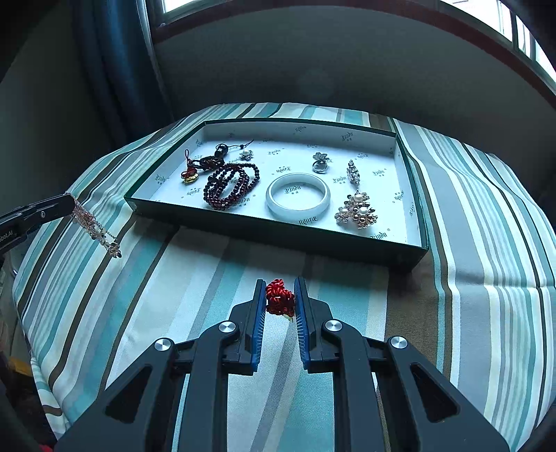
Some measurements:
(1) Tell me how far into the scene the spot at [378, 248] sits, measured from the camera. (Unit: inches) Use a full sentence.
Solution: Relative to the camera, the spot at [378, 248] sits at a depth of 6.0 in.
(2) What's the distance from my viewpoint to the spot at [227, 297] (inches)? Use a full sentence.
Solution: The spot at [227, 297] is at a depth of 6.6 in.
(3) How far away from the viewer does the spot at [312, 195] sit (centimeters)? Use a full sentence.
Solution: From the lens, the spot at [312, 195] is about 23.1 cm away.
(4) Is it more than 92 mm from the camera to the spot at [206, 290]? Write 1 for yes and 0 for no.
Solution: 1
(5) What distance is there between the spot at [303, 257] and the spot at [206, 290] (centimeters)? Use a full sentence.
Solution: From the spot at [303, 257] to the spot at [206, 290] it is 8.9 cm.
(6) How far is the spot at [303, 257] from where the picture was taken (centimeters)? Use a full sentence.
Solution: Seen from the camera, the spot at [303, 257] lies at a depth of 18.5 cm.
